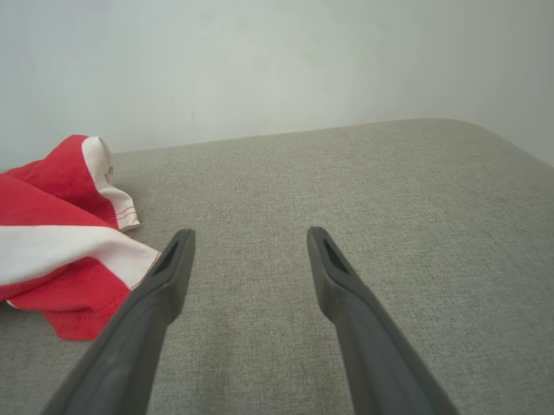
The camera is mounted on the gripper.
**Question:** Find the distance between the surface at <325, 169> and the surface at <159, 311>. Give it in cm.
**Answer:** 25 cm

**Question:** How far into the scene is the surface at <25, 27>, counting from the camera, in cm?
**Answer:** 45 cm

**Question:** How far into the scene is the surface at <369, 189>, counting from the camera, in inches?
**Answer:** 10 in

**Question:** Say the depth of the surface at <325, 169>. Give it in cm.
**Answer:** 30 cm

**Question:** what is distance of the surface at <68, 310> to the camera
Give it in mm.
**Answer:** 167 mm

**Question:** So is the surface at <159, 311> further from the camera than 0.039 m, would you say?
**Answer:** Yes

